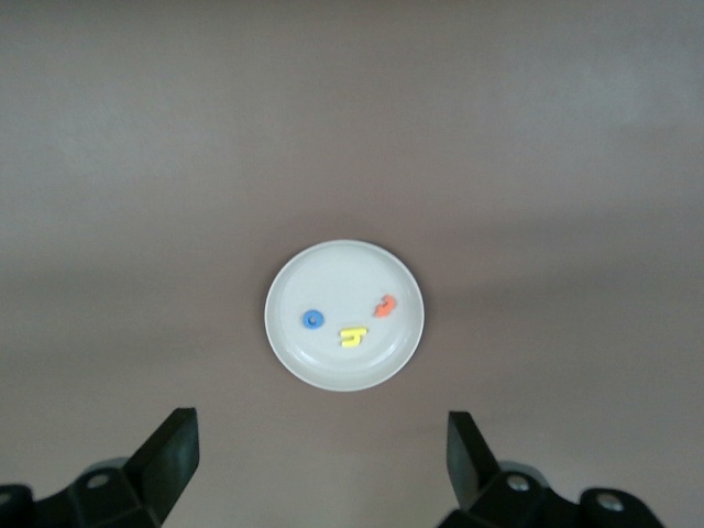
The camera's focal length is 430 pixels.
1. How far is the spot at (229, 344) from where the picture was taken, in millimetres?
561 mm
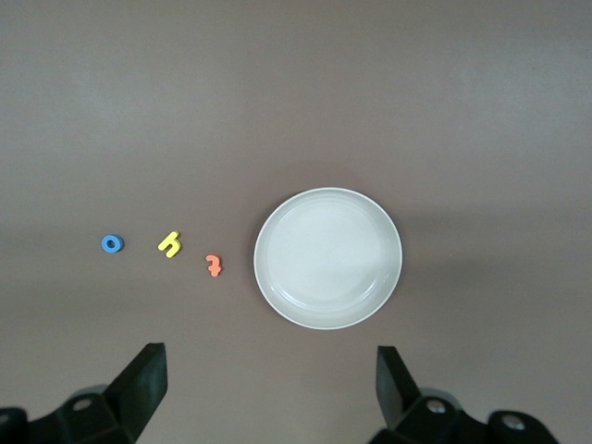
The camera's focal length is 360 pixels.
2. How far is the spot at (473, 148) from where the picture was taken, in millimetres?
474 mm
